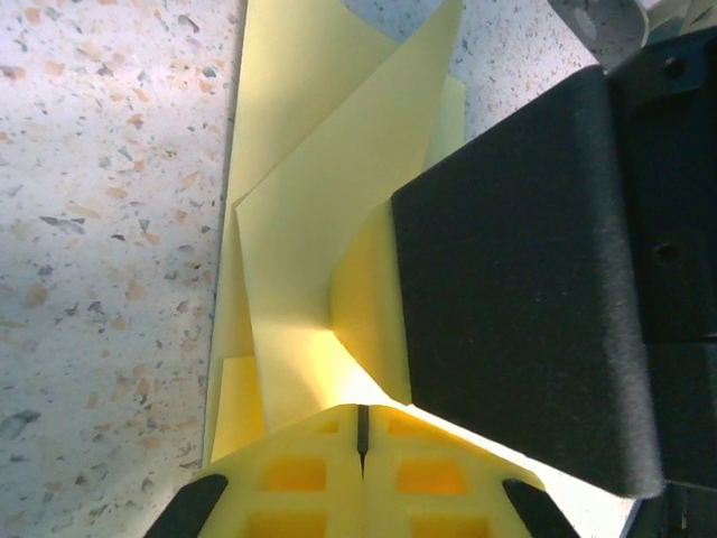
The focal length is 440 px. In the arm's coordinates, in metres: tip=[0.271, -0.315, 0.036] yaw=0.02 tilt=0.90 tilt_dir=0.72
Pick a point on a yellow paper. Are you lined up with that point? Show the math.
Yellow paper: pixel (303, 215)
Where the gripper would land, going straight down: (364, 428)
Error right in the image ~ 0.001 m
Error up in the image ~ 0.050 m
Image right, in the arm's axes = (cos(yaw), sin(yaw)) = (cos(0.02), sin(0.02)) = (1.000, 0.020)
Image up, in the arm's axes = (-sin(yaw), cos(yaw)) = (-0.020, 1.000)
Move = error right * image right + error up * image up = 0.001 * (1.000, 0.020) + 0.050 * (-0.020, 1.000) = (0.000, 0.050) m
Goal = tip + move = (0.271, -0.315) + (0.000, 0.050) = (0.271, -0.265) m
Distance to move = sqrt(0.000**2 + 0.050**2) = 0.050 m
Lined up (within 0.02 m)? 0.050 >= 0.02, so no
